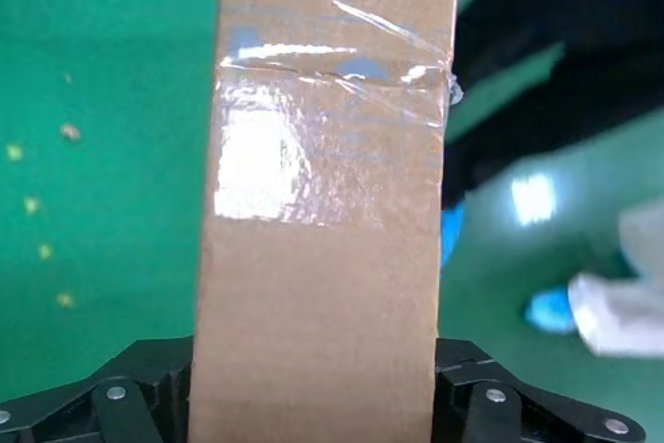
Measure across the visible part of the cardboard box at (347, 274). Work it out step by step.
Real size ≈ 4.9 cm
Endpoints: (201, 268), (436, 278)
Size in the image = √((436 − 201)² + (278 − 268)²) = 235 px
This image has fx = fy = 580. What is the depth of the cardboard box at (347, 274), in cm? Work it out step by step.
Distance from the camera = focal length × real size / size in the image = 580 × 4.9 / 235 = 12.1 cm
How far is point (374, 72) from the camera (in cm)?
12.1
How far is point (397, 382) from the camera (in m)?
0.12
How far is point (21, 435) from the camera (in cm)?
10.2
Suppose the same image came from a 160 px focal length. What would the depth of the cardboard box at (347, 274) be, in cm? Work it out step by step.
Distance from the camera = focal length × real size / size in the image = 160 × 4.9 / 235 = 3.3 cm
